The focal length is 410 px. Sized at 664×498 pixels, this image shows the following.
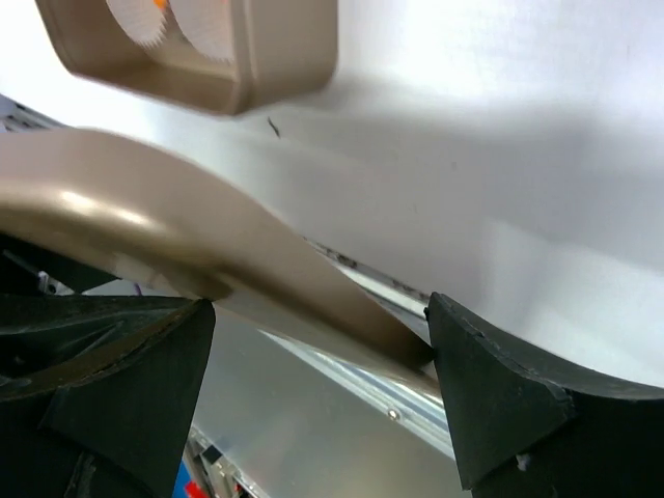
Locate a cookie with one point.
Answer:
[159, 5]

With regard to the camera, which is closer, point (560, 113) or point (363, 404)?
point (560, 113)

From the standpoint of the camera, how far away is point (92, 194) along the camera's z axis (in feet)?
0.298

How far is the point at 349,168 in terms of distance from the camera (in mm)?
224

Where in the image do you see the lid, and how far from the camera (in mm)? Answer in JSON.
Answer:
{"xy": [208, 249], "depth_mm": 99}

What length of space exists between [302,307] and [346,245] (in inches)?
5.61

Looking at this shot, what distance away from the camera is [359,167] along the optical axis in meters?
0.219

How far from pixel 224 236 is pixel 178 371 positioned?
4.3 cm

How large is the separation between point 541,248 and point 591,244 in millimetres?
19

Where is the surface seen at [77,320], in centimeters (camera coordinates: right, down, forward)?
(-12.1, 3.2, 19.1)

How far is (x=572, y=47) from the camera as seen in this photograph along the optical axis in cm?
13.3

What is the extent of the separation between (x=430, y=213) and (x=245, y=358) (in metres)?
0.315

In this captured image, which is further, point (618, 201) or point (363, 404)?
point (363, 404)

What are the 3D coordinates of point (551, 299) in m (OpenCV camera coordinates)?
(0.096, 0.021, 0.181)

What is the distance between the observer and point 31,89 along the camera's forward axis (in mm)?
507

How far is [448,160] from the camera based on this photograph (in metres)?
0.182

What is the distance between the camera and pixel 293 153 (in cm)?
24.8

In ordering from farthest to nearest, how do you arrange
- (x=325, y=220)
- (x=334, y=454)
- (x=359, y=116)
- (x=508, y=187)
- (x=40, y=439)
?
(x=334, y=454)
(x=325, y=220)
(x=359, y=116)
(x=508, y=187)
(x=40, y=439)

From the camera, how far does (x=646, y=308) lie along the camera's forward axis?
0.156 metres
